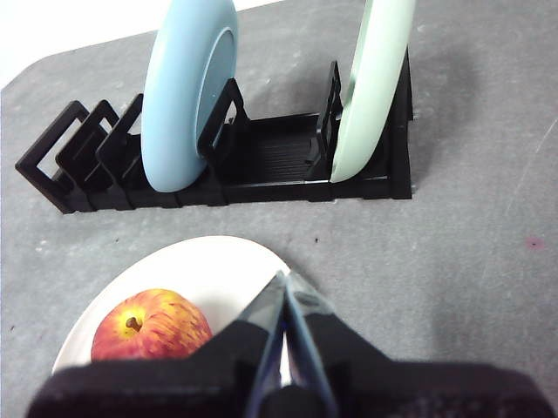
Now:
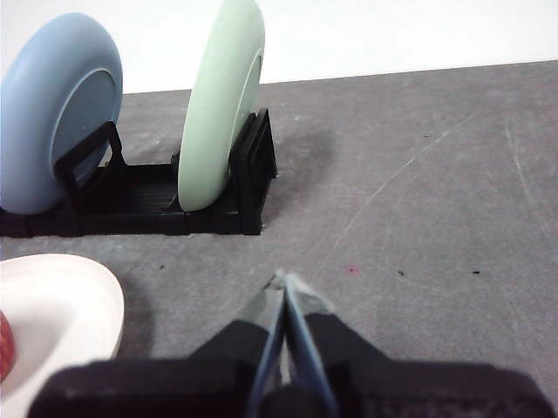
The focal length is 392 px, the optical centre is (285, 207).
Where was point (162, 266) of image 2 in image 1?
[316, 239]
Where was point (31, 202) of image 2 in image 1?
[183, 182]
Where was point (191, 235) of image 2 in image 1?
[335, 201]
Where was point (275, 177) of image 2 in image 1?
[412, 118]
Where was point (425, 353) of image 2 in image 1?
out of view
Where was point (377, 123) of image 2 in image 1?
[528, 26]
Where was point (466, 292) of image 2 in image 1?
out of view
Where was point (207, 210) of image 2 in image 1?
[353, 177]
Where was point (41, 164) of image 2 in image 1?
[189, 149]
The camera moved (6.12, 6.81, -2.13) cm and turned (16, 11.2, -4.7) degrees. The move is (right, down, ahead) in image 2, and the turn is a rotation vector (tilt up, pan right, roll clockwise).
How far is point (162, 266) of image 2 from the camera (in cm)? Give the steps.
Match in image 1: (316, 239)
Lens distortion: small
With the camera's turn undone = (316, 239) rotated by (-16, -11.2, 4.7) degrees = (230, 355)
Parallax in y = 355 − 266 = 89 px
Pixels from centre = 355 − 207 = 148 px
Depth = (focal length × move down − pixels from centre × move ahead) / parallax = (392 × 6.81 − 148 × (-2.13)) / 89 = (2669.52 − (-315.24)) / 89 = 2984.76 / 89 = 33.5 cm
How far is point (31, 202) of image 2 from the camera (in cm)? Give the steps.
Match in image 1: (183, 182)
Lens distortion: small
With the camera's turn undone = (183, 182) rotated by (-16, -11.2, 4.7) degrees = (90, 283)
Parallax in y = 283 − 202 = 81 px
Pixels from centre = 283 − 207 = 76 px
Depth = (focal length × move down − pixels from centre × move ahead) / parallax = (392 × 6.81 − 76 × (-2.13)) / 81 = (2669.52 − (-161.88)) / 81 = 2831.4 / 81 = 35.0 cm
